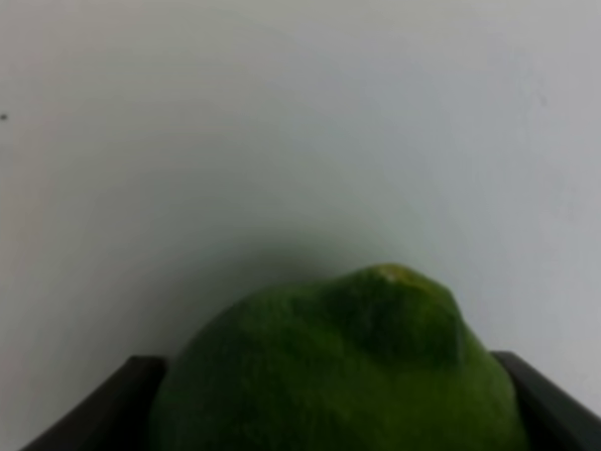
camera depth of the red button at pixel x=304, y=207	Red button not visible.
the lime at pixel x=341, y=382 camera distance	78 mm.
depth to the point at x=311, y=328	83 mm.
